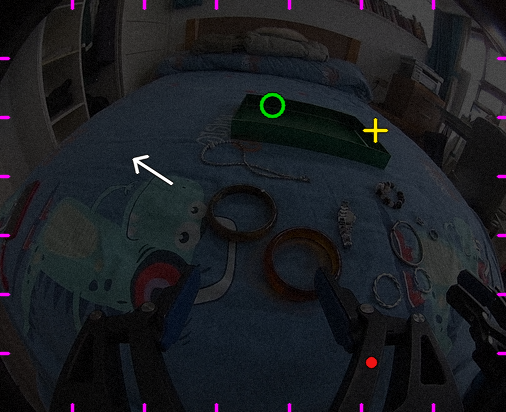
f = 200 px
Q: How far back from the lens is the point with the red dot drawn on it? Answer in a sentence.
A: From where the picture was taken, the point with the red dot drawn on it is about 4.2 cm away.
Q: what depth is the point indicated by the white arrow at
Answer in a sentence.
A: Seen from the camera, the point indicated by the white arrow lies at a depth of 26.1 cm.
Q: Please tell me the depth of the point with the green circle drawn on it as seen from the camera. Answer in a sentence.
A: Along the camera's viewing axis, the point with the green circle drawn on it is 45.1 cm out.
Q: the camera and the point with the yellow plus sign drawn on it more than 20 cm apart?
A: Yes
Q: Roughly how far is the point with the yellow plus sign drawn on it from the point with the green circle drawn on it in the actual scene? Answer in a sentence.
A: From the point with the yellow plus sign drawn on it to the point with the green circle drawn on it it is 35.4 cm.
